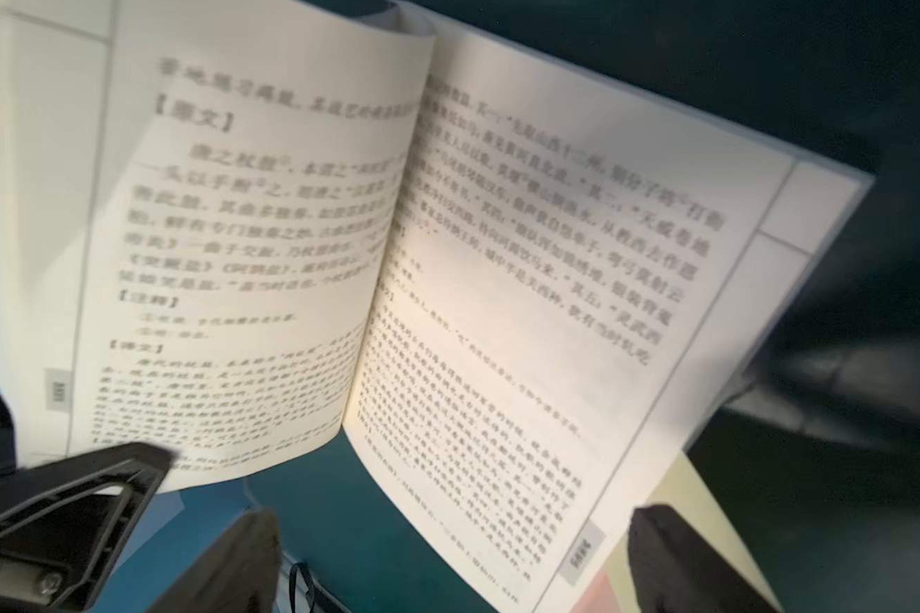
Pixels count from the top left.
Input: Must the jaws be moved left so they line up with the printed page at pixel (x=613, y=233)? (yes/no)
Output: No.
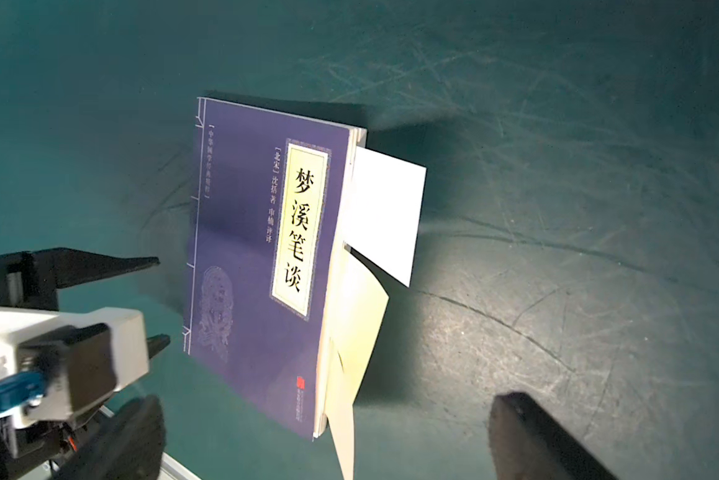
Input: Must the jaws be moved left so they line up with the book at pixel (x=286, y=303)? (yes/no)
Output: Yes.
